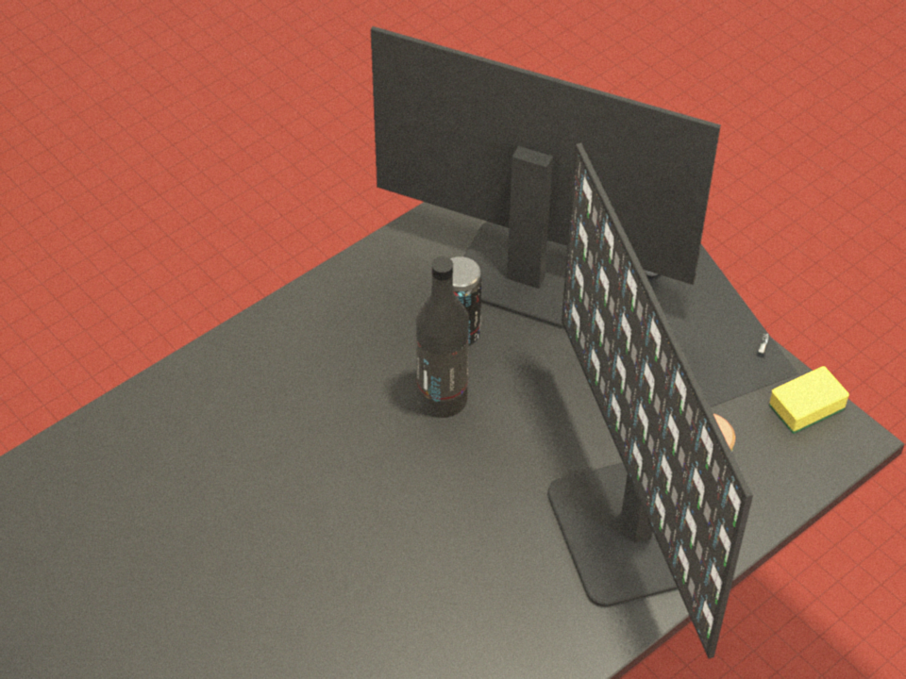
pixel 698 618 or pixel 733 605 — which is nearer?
pixel 698 618

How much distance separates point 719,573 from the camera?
6.820 feet

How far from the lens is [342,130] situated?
13.355 ft

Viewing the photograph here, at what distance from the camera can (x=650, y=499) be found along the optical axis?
229.8 cm

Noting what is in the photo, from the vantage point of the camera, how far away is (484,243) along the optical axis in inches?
111.30

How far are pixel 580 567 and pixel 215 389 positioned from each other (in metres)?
0.626

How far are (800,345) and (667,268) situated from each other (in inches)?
43.11

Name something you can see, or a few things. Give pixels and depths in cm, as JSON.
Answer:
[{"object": "sponge", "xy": [808, 400], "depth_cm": 259.1}]

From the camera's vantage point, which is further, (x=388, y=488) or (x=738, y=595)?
(x=738, y=595)

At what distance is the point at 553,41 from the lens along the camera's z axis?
427.5cm

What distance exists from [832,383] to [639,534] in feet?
1.332

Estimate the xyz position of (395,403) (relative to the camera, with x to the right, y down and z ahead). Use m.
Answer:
(-0.086, 0.096, 2.632)

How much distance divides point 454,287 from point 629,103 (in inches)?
15.14

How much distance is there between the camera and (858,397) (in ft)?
11.727

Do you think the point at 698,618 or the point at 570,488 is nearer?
the point at 698,618

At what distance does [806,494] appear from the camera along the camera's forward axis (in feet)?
8.297

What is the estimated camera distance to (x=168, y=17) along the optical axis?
4326mm

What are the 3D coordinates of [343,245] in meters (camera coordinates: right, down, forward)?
(-0.240, -0.206, 3.837)
